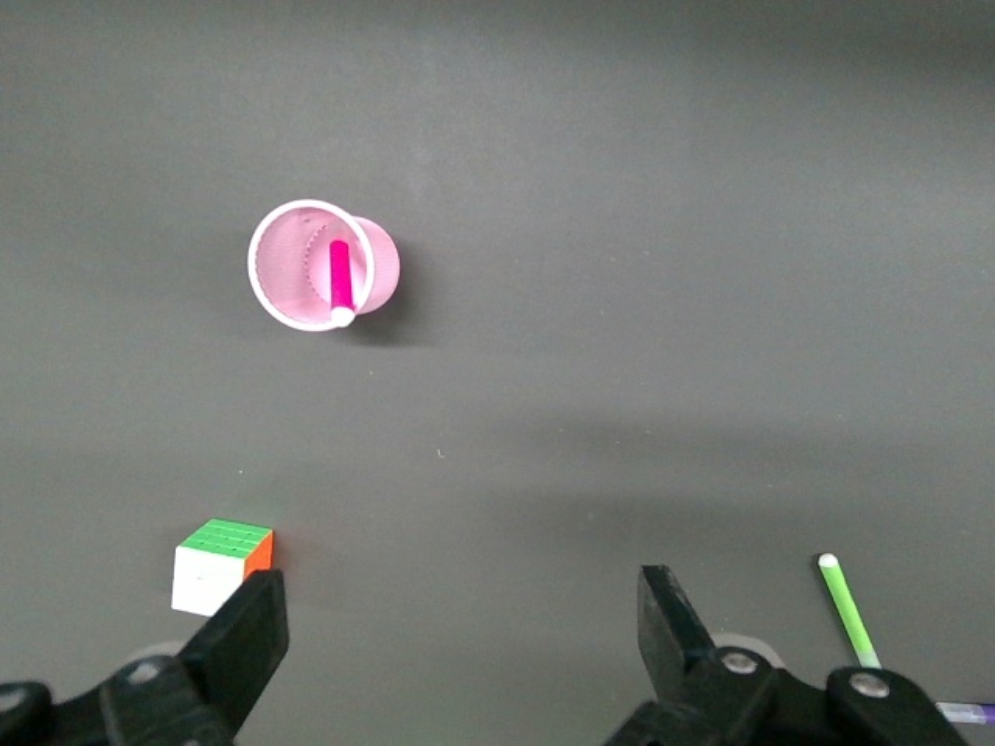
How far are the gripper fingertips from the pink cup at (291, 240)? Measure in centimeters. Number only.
37.7
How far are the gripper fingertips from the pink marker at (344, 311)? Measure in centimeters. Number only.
28.2
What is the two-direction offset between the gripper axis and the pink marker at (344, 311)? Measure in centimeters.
9.7 left, then 8.7 up
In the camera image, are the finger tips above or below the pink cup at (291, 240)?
below
